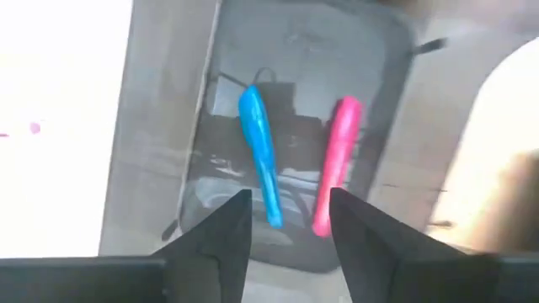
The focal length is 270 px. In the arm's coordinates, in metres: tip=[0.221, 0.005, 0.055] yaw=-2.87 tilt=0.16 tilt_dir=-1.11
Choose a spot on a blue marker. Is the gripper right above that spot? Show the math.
Blue marker: at (259, 153)
Going straight down, the gripper lands at: (286, 159)
Offset right in the image ≈ -0.017 m
Offset up in the image ≈ 0.007 m
Image right, in the arm's axes = (cos(yaw), sin(yaw)) = (cos(-2.87), sin(-2.87)) = (-0.963, -0.268)
Image up, in the arm's axes = (-sin(yaw), cos(yaw)) = (0.268, -0.963)
Move = offset right · image right + offset up · image up = -0.017 · (-0.963, -0.268) + 0.007 · (0.268, -0.963) = (0.018, -0.002) m
Target = tip + move = (0.221, 0.005) + (0.018, -0.002) = (0.239, 0.003) m
Distance to move = √(0.018² + (-0.002)²) = 0.018 m
Lined up (within 0.02 m)? 0.018 < 0.02, so yes
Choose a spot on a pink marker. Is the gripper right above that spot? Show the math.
Pink marker: at (336, 160)
Going straight down, the gripper lands at: (286, 159)
Offset right in the image ≈ 0.031 m
Offset up in the image ≈ 0.002 m
Image right, in the arm's axes = (cos(yaw), sin(yaw)) = (cos(-2.87), sin(-2.87)) = (-0.963, -0.268)
Image up, in the arm's axes = (-sin(yaw), cos(yaw)) = (0.268, -0.963)
Move = offset right · image right + offset up · image up = 0.031 · (-0.963, -0.268) + 0.002 · (0.268, -0.963) = (-0.029, -0.010) m
Target = tip + move = (0.221, 0.005) + (-0.029, -0.010) = (0.192, -0.005) m
Distance to move = √((-0.029)² + (-0.010)²) = 0.031 m
Lined up (within 0.02 m)? 0.031 ≥ 0.02, so no
